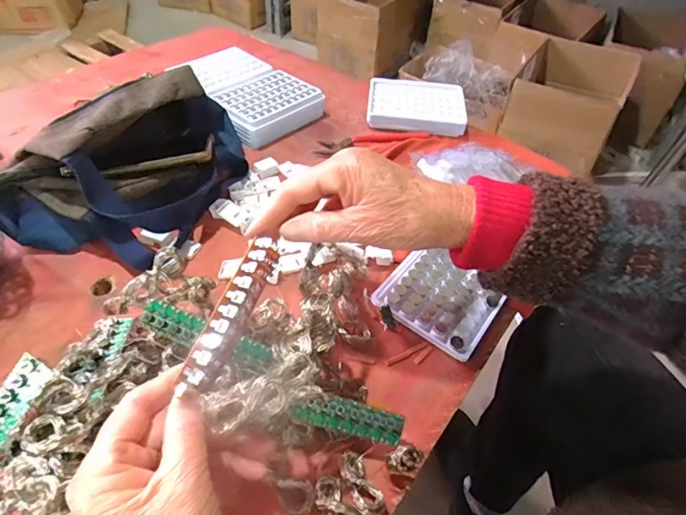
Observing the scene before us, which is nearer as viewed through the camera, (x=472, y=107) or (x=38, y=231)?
(x=38, y=231)

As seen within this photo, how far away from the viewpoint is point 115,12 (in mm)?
2204

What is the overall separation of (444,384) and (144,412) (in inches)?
8.65

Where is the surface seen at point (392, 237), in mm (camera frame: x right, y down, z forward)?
(31, -13, 275)

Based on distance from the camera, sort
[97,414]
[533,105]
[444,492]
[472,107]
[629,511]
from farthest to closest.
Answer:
1. [472,107]
2. [533,105]
3. [444,492]
4. [629,511]
5. [97,414]

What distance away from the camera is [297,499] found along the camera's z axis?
0.912 ft

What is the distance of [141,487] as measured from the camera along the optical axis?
0.20 m

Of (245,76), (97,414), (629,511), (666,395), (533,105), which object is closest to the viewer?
(97,414)

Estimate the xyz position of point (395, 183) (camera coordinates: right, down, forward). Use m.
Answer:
(0.033, -0.046, 0.272)

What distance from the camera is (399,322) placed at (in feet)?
1.23

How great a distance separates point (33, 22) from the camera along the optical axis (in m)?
1.98

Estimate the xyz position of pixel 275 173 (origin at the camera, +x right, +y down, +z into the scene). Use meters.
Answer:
(-0.077, -0.096, 0.504)

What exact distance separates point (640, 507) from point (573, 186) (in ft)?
1.01

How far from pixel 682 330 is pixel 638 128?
1.65 meters

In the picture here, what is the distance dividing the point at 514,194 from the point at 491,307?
0.14m

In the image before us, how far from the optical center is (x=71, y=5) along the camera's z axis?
2069 millimetres

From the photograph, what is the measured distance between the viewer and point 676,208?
273 mm

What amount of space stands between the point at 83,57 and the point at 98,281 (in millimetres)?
1633

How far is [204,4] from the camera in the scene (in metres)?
2.18

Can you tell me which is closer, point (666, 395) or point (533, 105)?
point (666, 395)

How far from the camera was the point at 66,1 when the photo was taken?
6.622 ft

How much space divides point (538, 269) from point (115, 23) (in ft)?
8.16

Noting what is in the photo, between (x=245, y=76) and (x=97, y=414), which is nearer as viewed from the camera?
(x=97, y=414)
